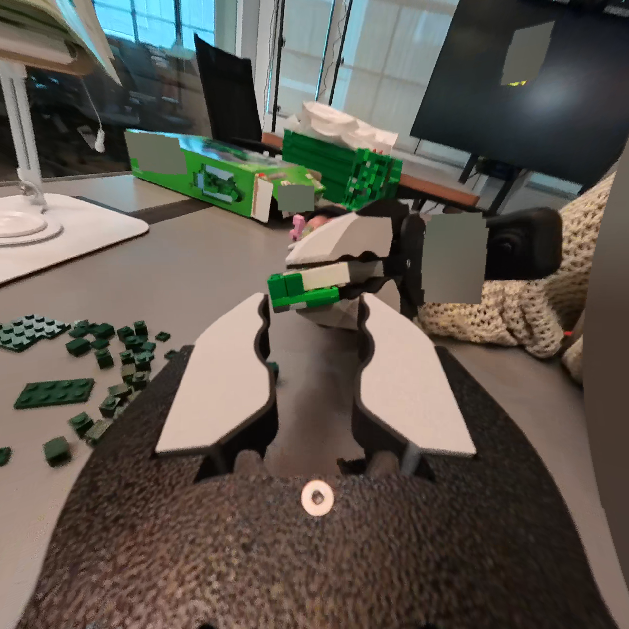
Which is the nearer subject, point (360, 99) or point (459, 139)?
point (459, 139)

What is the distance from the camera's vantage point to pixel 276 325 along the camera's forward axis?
0.26 m

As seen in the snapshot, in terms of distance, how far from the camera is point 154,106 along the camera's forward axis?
2.92m

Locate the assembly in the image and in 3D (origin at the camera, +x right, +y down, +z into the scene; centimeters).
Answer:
[313,295], at (-0.1, -0.9, 12.4)

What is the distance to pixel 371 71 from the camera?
11.183 ft

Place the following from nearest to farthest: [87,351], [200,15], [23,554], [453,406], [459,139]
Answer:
[453,406]
[23,554]
[87,351]
[459,139]
[200,15]

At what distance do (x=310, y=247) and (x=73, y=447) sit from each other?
0.16 metres

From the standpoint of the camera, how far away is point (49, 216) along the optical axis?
0.32 metres

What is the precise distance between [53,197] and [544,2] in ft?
10.55

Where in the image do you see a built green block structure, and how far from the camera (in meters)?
(357, 170), 0.483 meters

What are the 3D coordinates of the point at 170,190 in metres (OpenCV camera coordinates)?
(-0.273, -0.237, 0.502)

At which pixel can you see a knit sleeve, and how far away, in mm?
(510,306), 307 mm

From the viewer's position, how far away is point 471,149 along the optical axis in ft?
7.77

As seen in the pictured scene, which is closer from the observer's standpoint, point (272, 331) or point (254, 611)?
point (254, 611)

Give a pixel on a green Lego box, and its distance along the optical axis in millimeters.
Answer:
[211,177], 457 millimeters

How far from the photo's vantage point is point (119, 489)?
0.176 feet

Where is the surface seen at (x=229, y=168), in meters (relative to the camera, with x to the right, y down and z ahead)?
(-0.142, -0.243, 0.439)

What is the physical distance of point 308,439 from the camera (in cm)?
17.3

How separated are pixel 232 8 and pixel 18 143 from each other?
461.7cm

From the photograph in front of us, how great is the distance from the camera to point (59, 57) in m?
0.26

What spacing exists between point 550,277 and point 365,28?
456.4cm
